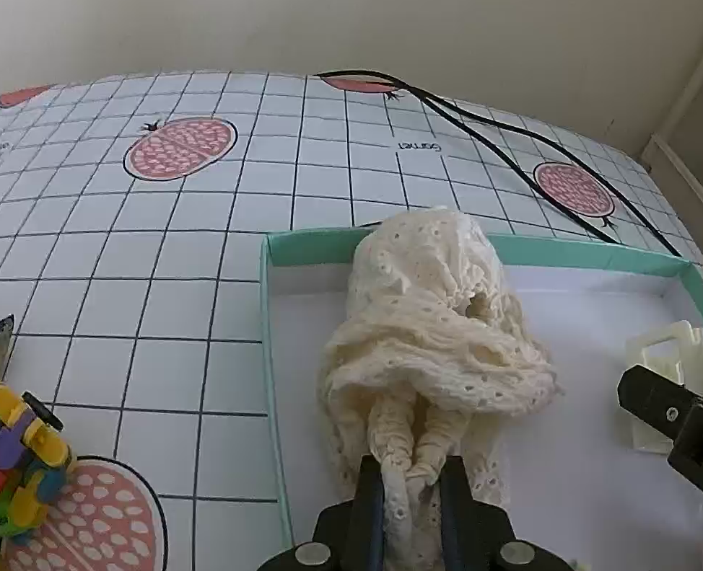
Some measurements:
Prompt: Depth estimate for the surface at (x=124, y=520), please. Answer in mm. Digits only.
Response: 109

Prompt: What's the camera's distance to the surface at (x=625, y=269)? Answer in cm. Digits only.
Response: 19.9

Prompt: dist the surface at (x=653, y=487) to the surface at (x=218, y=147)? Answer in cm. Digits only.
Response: 27.2

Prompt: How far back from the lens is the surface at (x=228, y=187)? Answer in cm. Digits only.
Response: 21.4

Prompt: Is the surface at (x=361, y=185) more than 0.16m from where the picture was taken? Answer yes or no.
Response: Yes

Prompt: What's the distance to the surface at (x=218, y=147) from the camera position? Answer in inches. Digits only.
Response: 9.3

